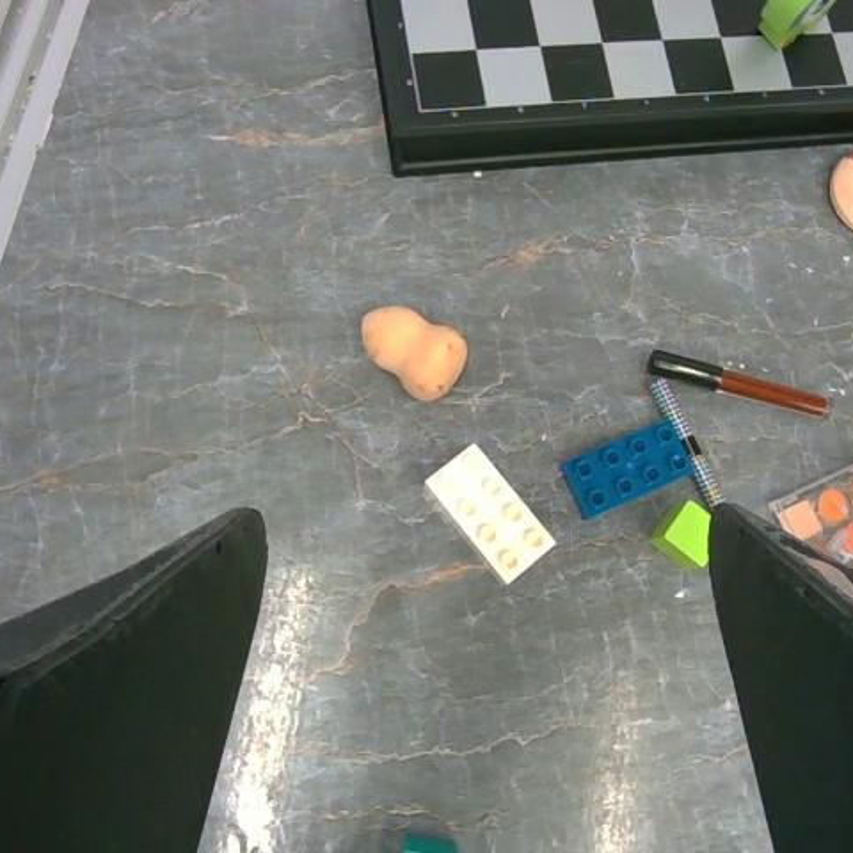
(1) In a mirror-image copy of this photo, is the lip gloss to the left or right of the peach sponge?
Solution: left
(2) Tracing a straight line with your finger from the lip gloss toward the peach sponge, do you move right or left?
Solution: left
